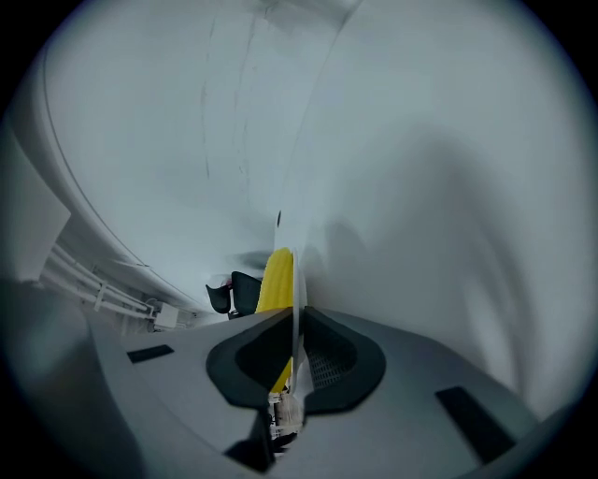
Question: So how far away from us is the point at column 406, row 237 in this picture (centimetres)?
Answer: Estimated at 6.4 cm.

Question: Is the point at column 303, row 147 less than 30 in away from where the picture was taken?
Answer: Yes

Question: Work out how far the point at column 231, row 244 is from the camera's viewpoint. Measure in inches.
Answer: Estimated at 35.4 in.

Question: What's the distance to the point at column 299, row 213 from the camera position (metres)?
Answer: Close to 0.280 m.

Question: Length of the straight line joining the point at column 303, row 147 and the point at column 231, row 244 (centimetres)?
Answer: Somewhere around 80.1 cm.

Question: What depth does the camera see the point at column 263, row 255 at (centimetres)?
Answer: I'd estimate 104.8 cm.

